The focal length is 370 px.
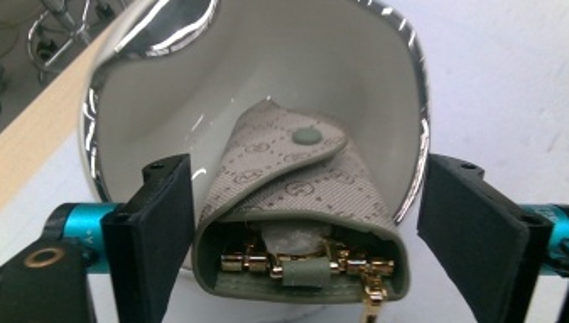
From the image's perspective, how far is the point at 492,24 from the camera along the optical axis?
250 mm

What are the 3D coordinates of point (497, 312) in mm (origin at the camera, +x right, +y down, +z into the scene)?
(45, 32, 76)

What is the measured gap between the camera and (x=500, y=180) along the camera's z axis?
202 millimetres

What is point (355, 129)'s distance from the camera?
0.169m

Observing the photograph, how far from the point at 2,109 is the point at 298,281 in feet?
4.385

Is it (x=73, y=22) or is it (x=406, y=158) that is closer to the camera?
(x=406, y=158)

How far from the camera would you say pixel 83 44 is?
106.3cm

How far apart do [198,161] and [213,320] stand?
78mm

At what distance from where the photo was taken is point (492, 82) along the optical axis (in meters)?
0.230

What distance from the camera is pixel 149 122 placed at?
0.152m

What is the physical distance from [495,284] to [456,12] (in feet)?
0.769

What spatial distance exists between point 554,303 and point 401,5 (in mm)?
206

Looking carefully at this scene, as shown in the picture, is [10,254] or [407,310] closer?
[407,310]

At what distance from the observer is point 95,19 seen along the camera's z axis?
1.124 m

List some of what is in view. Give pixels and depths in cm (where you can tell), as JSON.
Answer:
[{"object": "white bowl", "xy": [171, 100], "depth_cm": 16.4}, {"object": "small grey pouch", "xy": [298, 218]}]

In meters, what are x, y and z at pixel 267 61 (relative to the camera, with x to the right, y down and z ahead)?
(-0.009, -0.050, 0.185)

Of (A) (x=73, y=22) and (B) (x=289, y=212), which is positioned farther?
(A) (x=73, y=22)

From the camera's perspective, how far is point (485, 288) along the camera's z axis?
3.15 inches
